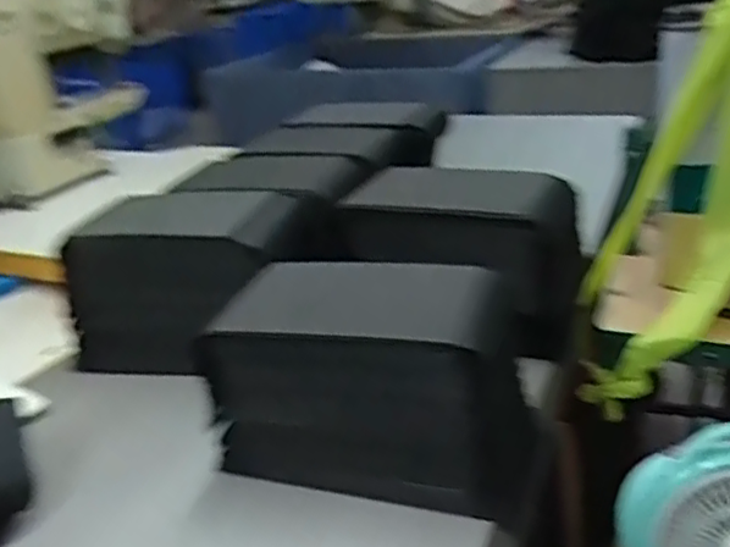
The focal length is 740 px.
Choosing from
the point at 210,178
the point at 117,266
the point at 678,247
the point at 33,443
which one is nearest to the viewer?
the point at 33,443

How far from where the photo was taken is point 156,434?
0.740 meters

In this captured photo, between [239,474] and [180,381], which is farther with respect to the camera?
[180,381]

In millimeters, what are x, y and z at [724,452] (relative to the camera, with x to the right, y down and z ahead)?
(385, 192, 793)

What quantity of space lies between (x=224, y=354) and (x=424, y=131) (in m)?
0.634

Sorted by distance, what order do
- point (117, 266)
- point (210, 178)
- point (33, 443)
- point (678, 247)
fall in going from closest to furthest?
point (33, 443)
point (117, 266)
point (678, 247)
point (210, 178)

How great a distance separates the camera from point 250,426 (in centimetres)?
68.9

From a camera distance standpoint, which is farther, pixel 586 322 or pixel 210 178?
pixel 210 178

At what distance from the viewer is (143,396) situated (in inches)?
32.04

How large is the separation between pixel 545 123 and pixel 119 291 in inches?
48.46

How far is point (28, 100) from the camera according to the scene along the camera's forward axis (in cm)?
137.1

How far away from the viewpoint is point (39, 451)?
746 millimetres

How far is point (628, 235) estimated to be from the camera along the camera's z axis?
1.111 meters

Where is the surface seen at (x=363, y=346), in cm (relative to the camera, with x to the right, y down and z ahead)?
(-0.2, 6.0, 61.0)

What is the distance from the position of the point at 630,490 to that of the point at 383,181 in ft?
1.571

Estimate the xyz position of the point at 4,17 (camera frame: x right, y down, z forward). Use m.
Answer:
(-0.641, -0.454, 1.315)

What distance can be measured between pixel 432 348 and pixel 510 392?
146mm

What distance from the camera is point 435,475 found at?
641 millimetres

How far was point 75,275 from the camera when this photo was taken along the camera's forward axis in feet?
2.862

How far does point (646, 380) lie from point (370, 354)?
1.338ft

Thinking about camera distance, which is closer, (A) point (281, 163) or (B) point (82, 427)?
(B) point (82, 427)

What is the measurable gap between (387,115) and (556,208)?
38.2 cm

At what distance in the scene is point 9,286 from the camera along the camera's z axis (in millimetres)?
1125
